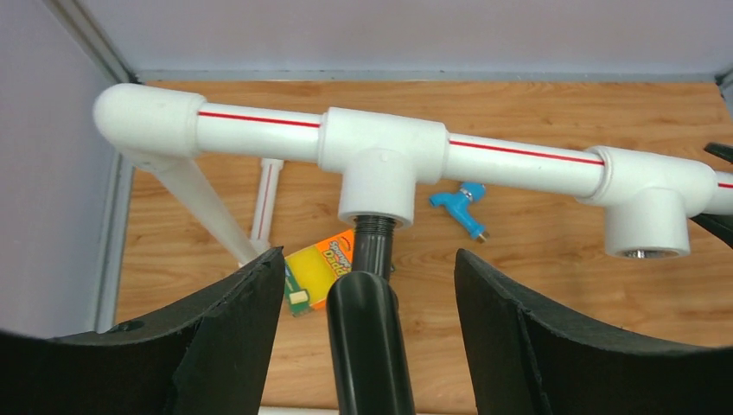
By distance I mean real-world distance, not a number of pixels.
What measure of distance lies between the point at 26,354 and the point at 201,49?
68.6 cm

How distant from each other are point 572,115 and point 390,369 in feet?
2.392

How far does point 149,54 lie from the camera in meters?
0.614

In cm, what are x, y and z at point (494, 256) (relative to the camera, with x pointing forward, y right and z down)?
(59.2, 19.3, 7.1)

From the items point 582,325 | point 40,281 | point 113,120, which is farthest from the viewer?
point 40,281

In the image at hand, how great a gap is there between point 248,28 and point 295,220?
0.311 meters

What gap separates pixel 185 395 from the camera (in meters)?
0.067

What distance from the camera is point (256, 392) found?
111 millimetres

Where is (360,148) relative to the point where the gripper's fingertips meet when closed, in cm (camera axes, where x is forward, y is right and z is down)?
(3.1, -0.5, -4.8)

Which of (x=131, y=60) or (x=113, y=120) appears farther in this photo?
(x=131, y=60)

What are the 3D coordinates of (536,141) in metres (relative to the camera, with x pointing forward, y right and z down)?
(0.676, 0.296, -0.127)

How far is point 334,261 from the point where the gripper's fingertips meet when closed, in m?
0.349

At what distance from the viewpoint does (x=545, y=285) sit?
1.921 feet

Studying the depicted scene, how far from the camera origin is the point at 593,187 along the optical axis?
196 mm

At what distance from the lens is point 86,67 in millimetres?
553

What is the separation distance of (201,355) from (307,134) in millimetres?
127

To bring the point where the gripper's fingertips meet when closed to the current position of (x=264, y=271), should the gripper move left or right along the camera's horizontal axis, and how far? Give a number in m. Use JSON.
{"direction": "left", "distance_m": 0.032}

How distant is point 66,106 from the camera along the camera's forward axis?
1.659 ft

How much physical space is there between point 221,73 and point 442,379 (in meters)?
0.614

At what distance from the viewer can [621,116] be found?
71.8 cm

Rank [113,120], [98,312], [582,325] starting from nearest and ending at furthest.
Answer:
[582,325] → [113,120] → [98,312]

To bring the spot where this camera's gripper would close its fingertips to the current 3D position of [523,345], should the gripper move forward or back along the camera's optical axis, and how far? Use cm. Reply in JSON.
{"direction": "back", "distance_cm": 6.7}

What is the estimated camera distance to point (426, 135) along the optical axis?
0.185 meters

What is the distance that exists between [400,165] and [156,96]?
12.2 cm

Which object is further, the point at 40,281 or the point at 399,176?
the point at 40,281

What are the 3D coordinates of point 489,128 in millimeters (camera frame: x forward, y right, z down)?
(673, 210, -150)

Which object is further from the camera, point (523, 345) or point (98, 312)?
point (98, 312)
